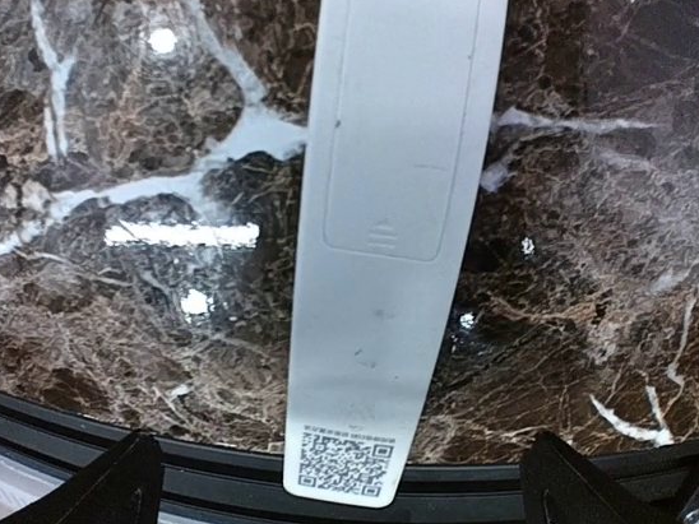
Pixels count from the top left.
end effector approach offset of the white remote control at (x=412, y=19) (cm) ... 2.1
the white remote control at (x=412, y=19) L/R of the gripper ... right
